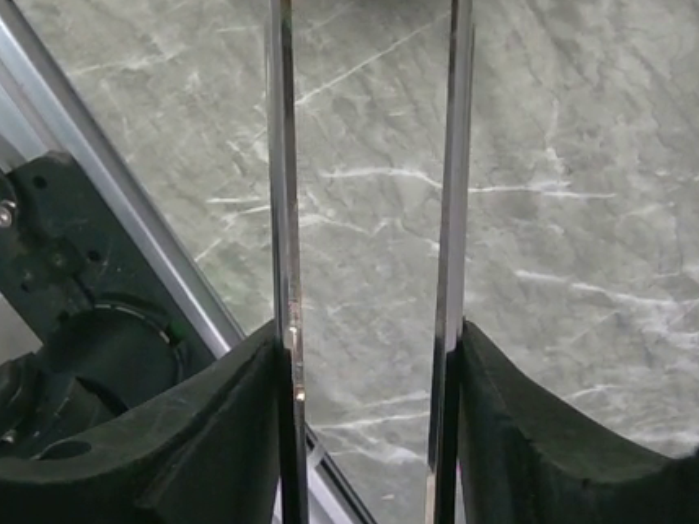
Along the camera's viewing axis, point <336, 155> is 0.286 m out.
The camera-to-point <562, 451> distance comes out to 0.072 m.
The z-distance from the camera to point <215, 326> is 0.330 m.
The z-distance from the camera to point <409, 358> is 0.333 m.
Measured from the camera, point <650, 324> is 0.314 m away.
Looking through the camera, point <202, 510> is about 0.083 m away.
